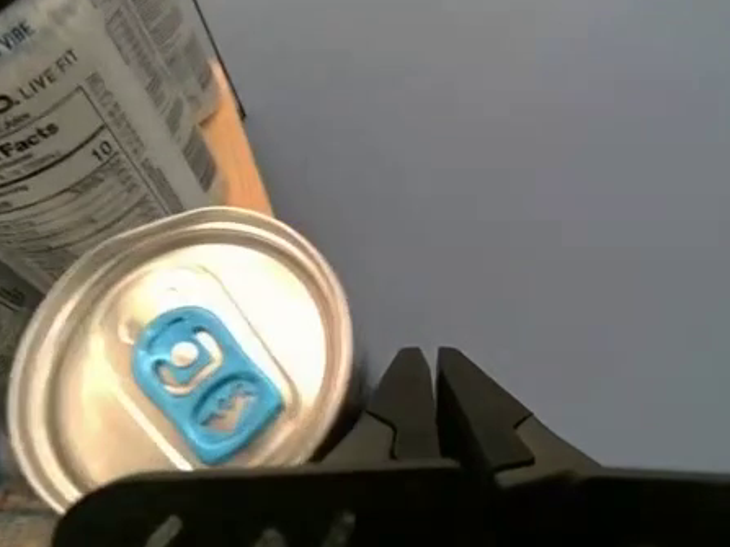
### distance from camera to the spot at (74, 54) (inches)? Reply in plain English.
4.2 in.

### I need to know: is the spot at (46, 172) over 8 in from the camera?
No.

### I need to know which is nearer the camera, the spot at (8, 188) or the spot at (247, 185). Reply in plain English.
The nearer one is the spot at (8, 188).

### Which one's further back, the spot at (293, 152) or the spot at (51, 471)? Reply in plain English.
The spot at (293, 152) sits farther back.

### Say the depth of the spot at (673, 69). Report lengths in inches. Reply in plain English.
It's about 11.9 in away.

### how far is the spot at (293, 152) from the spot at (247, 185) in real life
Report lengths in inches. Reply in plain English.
2.7 in

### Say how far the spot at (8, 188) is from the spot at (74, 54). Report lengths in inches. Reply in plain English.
Roughly 1.2 in.

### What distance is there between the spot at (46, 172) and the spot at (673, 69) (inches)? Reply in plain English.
About 13.0 in, straight-line.

